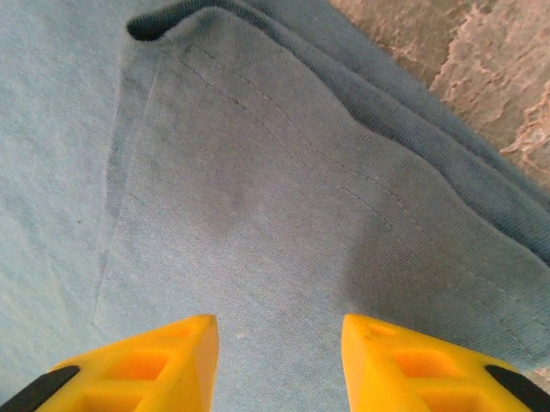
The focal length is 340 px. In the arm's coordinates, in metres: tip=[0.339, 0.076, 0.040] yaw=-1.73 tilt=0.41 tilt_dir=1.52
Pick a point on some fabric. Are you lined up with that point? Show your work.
Fabric: pixel (253, 172)
Where the gripper would land: (307, 277)
Gap right in the picture ≈ -0.019 m
Gap up in the picture ≈ 0.035 m
Picture right, in the arm's axes = (cos(yaw), sin(yaw)) = (cos(-1.73), sin(-1.73)) = (-0.159, -0.987)
Picture up, in the arm's axes = (-sin(yaw), cos(yaw)) = (0.987, -0.159)
Move = gap right · picture right + gap up · picture up = -0.019 · (-0.159, -0.987) + 0.035 · (0.987, -0.159) = (0.038, 0.013) m
Goal = tip + move = (0.339, 0.076) + (0.038, 0.013) = (0.377, 0.089) m
Distance to move = √(0.038² + 0.013²) = 0.040 m
Lined up (within 0.02 m)? 0.040 ≥ 0.02, so no
